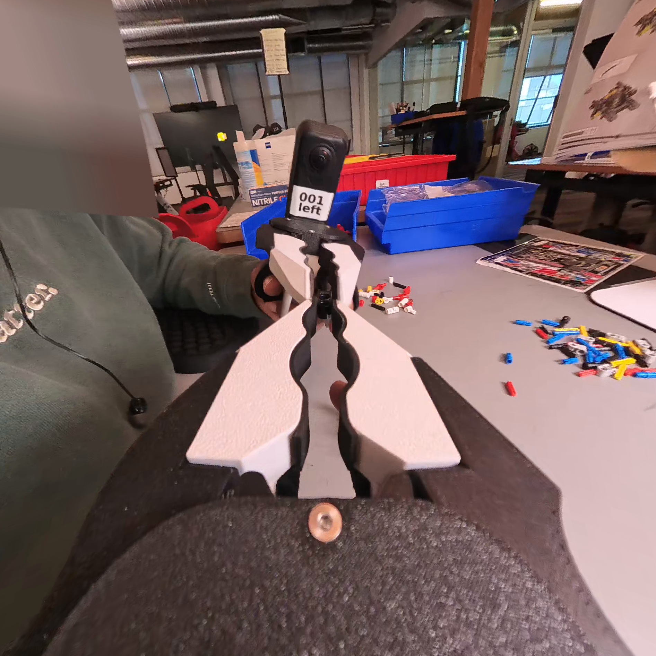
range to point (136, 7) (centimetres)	359
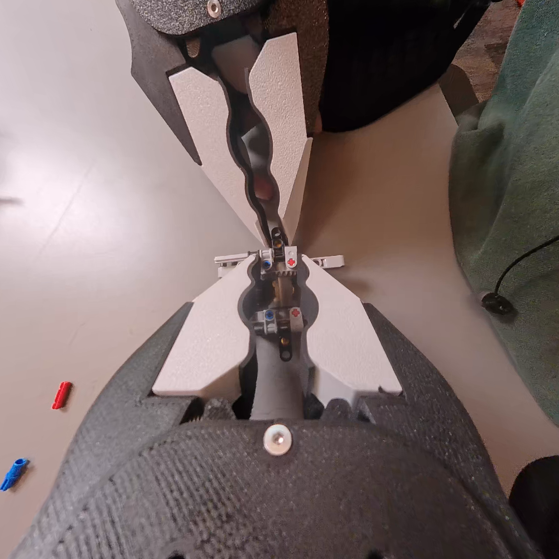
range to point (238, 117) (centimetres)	15
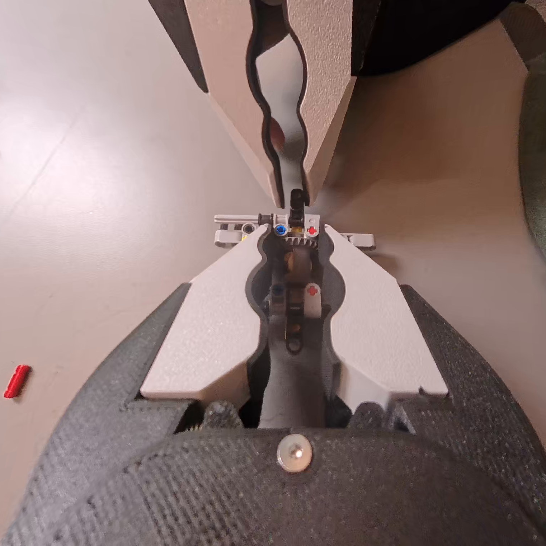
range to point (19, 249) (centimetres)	18
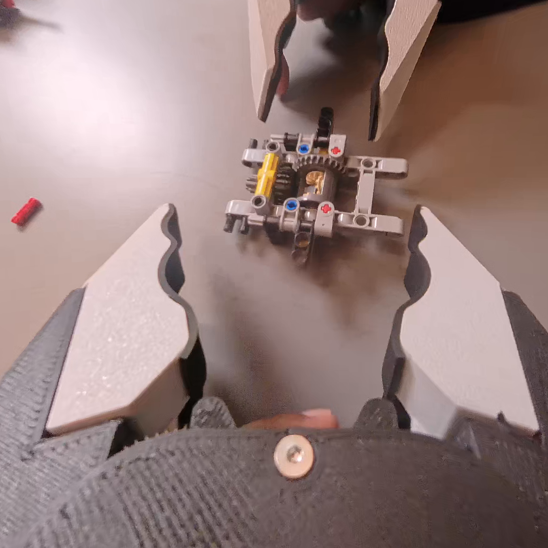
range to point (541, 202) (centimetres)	17
